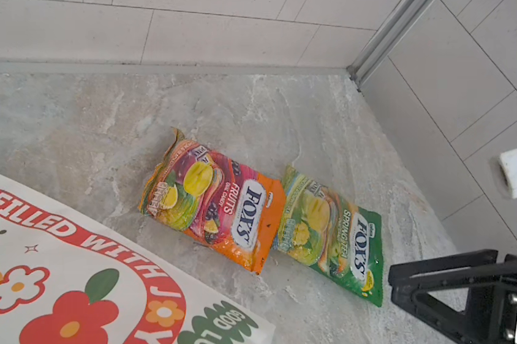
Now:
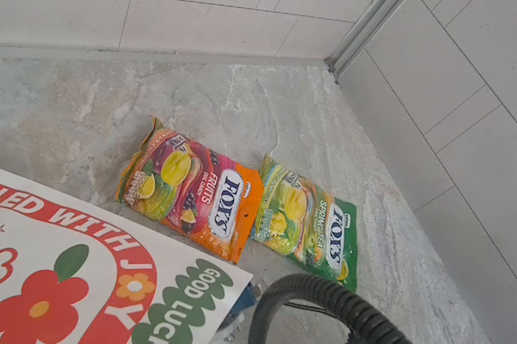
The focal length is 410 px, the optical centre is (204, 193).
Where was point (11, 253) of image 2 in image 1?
[43, 272]
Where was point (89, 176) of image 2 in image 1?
[113, 187]
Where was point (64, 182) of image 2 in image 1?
[88, 193]
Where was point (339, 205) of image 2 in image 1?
[363, 215]
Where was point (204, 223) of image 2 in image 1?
[227, 233]
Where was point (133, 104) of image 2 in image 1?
[155, 116]
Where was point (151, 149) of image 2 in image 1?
[174, 159]
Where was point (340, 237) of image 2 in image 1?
[364, 247]
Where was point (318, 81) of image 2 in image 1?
[339, 89]
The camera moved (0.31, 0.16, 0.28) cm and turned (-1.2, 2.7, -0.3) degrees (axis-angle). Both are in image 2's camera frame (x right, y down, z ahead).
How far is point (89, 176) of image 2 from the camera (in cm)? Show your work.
Same point in image 1: (113, 187)
Lens distortion: small
With the camera's turn undone = (113, 187) rotated by (1.2, -2.7, 0.3) degrees = (92, 178)
Shift in x = 92 - 89 = 3 px, too small to triangulate
Estimated depth ≈ 47.0 cm
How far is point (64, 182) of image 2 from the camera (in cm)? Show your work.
Same point in image 1: (88, 193)
Lens distortion: small
With the camera's turn undone = (88, 193) rotated by (1.2, -2.7, 0.3) degrees = (67, 184)
Shift in x = 67 - 64 = 3 px, too small to triangulate
Estimated depth ≈ 45.4 cm
